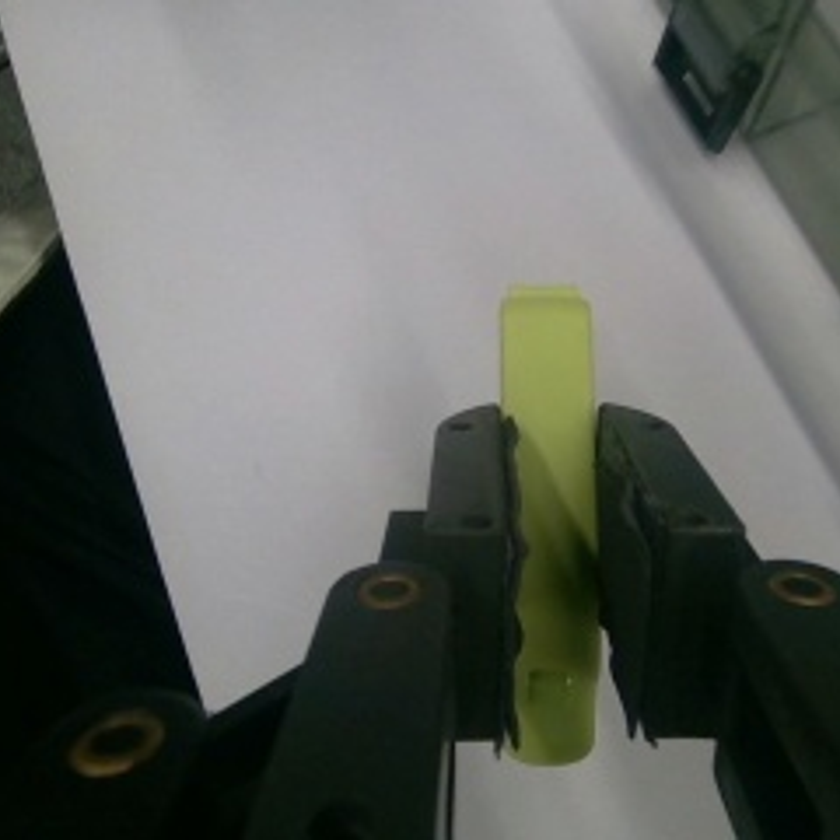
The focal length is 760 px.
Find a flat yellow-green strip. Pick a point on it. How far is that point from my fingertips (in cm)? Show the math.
Where the fingertips would meet: at (541, 464), depth ≈ 11.2 cm
Flat yellow-green strip: at (547, 460), depth ≈ 9.0 cm
Forward = object depth − fingertip depth = 9.0 − 11.2 = -2.2 cm
Right of the fingertips ≈ -0.1 cm
Down from the fingertips ≈ -0.2 cm
Straight-line distance = √(forward² + right² + down²) = √((-2.2)² + (-0.1)² + (-0.2)²) = 2.2 cm
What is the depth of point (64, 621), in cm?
22.7
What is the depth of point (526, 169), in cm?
17.4
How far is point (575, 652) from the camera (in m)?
0.090
